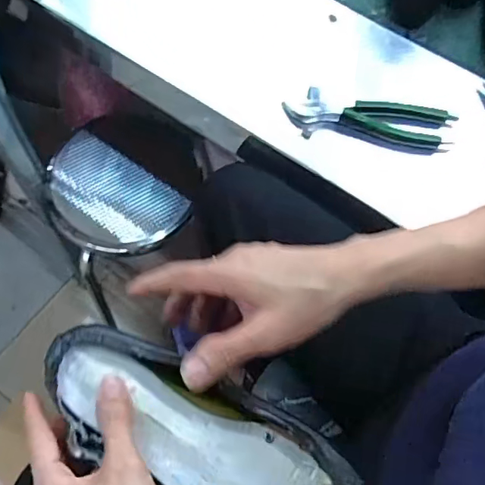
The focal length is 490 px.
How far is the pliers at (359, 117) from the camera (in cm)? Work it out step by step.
Edges: (281, 102), (450, 126)
Actual size across the view ≈ 19.3 cm
Apparent size = √((450 − 281)² + (126 − 102)²) = 171 px
Depth = focal length × actual size ÷ apparent size = 490 × 19.3 ÷ 171 = 55.3 cm
